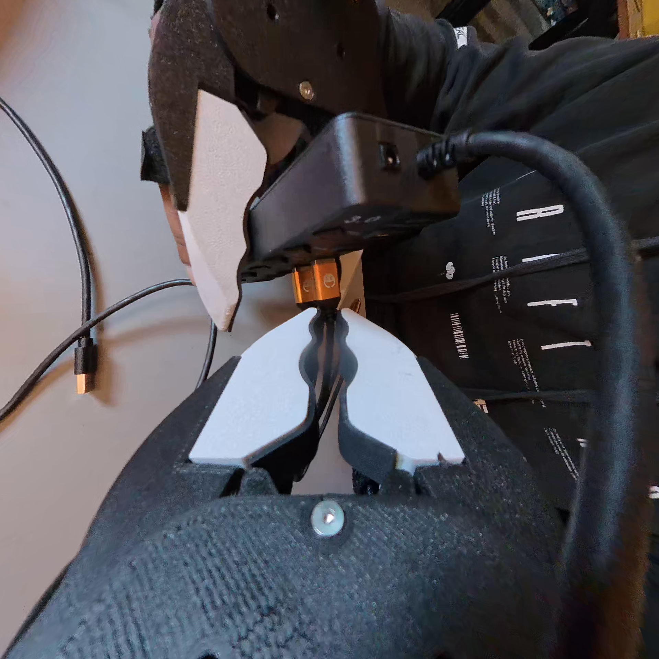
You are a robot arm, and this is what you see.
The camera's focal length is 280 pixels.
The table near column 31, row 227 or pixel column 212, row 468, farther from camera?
The table near column 31, row 227.
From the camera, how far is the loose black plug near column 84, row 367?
Approx. 0.177 m.
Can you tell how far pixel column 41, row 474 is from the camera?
Approx. 0.172 m.
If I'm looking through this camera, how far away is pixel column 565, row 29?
Approx. 1.633 m.
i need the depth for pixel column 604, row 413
Approx. 0.043 m.
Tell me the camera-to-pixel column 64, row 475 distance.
Approx. 0.178 m.
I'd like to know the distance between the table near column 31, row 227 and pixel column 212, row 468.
Approx. 0.219 m.
